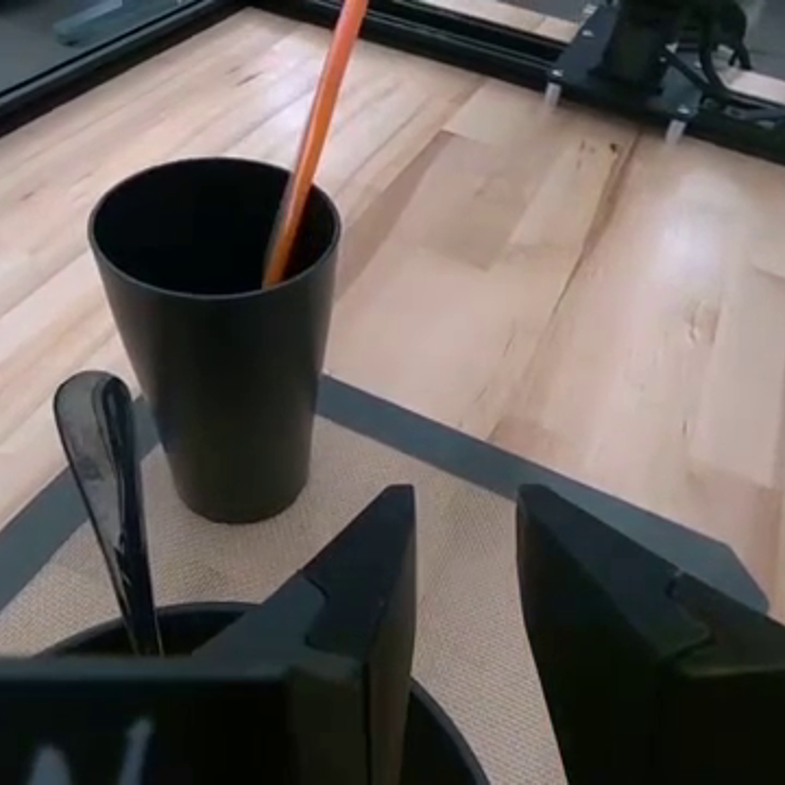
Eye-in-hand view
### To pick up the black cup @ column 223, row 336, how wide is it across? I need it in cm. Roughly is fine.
7 cm.

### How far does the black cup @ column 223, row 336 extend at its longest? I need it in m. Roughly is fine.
0.14 m.

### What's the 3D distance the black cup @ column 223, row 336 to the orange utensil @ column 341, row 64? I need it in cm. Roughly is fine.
10 cm.

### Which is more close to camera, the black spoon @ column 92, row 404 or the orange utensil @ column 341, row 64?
The black spoon.

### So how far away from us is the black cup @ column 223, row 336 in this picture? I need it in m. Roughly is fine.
0.21 m.

